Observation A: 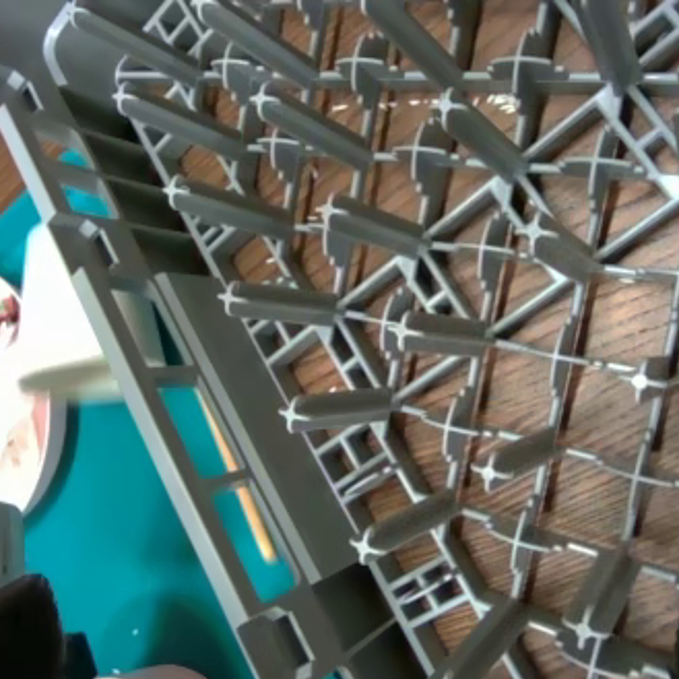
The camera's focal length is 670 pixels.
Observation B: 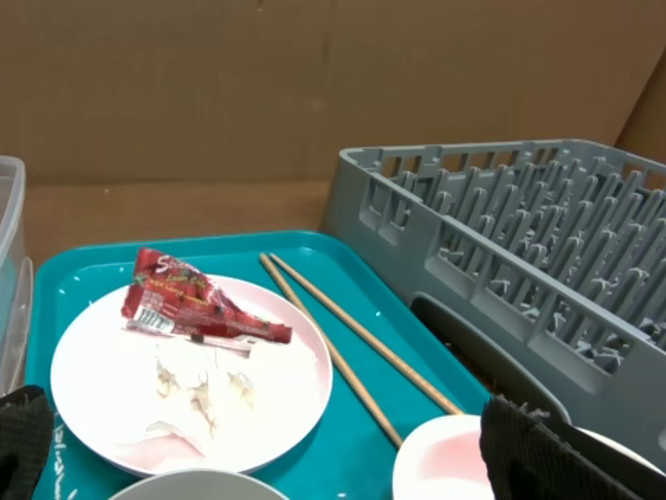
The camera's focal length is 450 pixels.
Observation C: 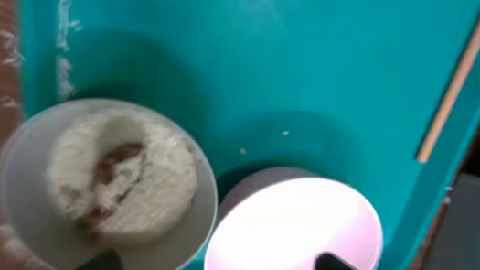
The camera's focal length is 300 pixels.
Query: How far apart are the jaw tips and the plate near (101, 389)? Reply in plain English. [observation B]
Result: The gap from the gripper tips to the plate near (101, 389) is around 22.0 centimeters.
